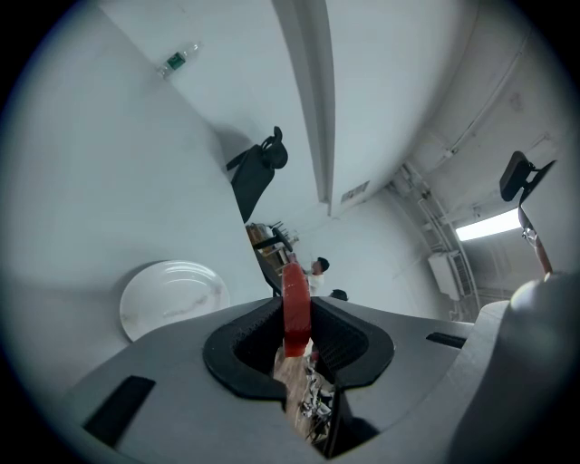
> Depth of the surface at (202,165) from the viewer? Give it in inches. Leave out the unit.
14.8
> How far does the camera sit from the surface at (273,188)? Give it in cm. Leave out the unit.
140.9
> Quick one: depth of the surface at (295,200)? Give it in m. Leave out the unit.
1.873
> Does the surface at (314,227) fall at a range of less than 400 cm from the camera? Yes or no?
Yes.
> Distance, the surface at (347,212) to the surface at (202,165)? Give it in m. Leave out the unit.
2.794
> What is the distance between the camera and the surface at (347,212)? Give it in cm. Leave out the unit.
275.2
